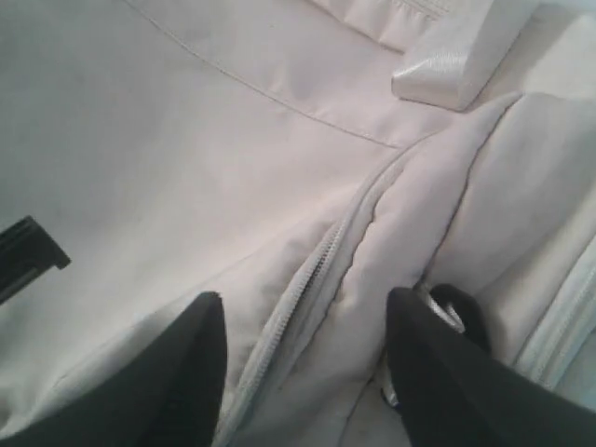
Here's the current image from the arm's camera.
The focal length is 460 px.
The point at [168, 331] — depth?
10 cm

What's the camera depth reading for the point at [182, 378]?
8 cm

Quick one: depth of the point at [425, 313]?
10 cm

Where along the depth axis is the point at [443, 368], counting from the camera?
8 cm

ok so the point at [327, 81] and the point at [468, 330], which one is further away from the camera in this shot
the point at [327, 81]

